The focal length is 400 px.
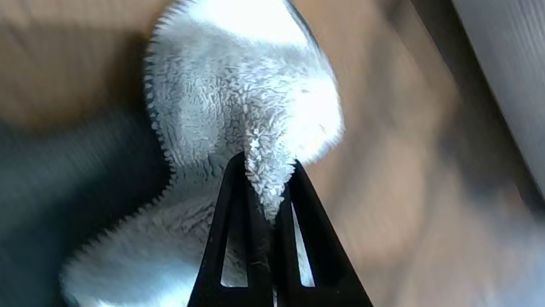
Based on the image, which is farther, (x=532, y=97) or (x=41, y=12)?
(x=532, y=97)

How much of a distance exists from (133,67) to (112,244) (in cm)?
6.8

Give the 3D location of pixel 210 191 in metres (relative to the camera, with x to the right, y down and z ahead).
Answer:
(-0.023, 0.015, 0.150)

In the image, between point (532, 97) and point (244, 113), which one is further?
point (532, 97)

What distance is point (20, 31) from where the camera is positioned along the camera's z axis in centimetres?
12.3

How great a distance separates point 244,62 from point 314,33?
5.3 centimetres

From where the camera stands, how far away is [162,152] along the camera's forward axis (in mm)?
157

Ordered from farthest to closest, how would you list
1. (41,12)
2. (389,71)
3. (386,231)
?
1. (386,231)
2. (389,71)
3. (41,12)

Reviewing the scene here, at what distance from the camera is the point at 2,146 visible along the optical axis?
0.427 ft

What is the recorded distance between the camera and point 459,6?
0.20 m

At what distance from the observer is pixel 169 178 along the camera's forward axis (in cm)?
16.1

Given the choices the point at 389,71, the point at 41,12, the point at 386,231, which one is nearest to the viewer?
the point at 41,12

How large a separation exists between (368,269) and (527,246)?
0.695ft

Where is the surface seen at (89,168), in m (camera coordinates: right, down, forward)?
(-0.070, 0.006, 0.147)

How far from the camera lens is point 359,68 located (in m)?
0.20

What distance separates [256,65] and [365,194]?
0.13 meters

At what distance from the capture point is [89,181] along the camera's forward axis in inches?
5.87

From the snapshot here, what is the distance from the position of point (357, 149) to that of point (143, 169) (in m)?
0.12

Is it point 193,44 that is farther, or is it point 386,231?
point 386,231

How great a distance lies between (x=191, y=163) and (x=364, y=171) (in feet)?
0.38

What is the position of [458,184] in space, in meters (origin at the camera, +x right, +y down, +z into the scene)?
(0.125, 0.022, 0.284)

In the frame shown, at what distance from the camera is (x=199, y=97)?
0.14 m

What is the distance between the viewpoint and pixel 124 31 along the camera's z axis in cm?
13.9
